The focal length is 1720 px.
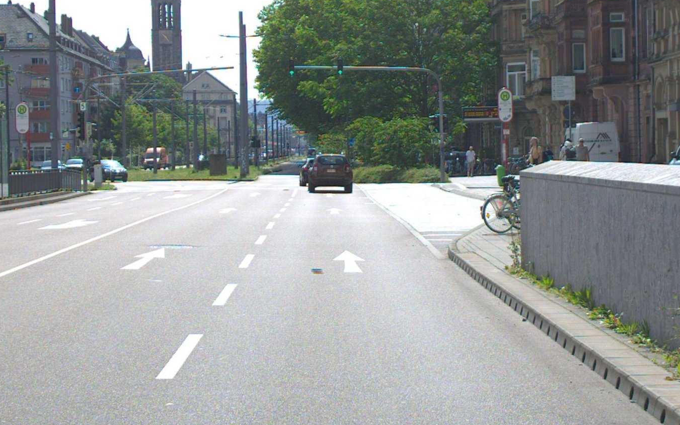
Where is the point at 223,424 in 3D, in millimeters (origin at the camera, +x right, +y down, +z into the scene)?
(-673, 1212, 9938)

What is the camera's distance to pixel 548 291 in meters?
18.6

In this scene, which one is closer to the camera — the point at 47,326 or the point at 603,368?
the point at 603,368

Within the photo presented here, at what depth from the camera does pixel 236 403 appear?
10.8m

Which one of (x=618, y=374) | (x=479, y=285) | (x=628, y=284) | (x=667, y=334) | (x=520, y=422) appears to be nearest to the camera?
(x=520, y=422)

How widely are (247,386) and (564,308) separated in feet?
18.5

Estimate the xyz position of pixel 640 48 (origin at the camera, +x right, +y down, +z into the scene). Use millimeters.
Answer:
(12869, -6958, 73916)

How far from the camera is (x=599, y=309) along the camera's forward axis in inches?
629

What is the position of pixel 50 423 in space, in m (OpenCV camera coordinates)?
(-1.67, 1.21, 9.94)

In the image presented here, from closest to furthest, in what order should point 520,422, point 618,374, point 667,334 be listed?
point 520,422 < point 618,374 < point 667,334

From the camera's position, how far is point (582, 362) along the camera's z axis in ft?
43.1

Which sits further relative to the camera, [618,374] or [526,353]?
[526,353]

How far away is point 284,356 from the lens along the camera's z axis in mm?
13360

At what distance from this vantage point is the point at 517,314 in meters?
17.2

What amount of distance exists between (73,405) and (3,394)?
61 cm

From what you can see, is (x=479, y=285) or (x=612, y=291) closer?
(x=612, y=291)

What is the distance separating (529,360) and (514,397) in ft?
6.75

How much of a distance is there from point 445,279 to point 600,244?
5.63m

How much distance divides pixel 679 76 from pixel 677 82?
987mm

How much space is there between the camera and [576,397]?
11092 millimetres

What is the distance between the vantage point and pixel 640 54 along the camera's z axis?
7393 cm

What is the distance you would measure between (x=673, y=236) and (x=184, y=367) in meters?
3.81

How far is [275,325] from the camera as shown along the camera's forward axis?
52.1 ft
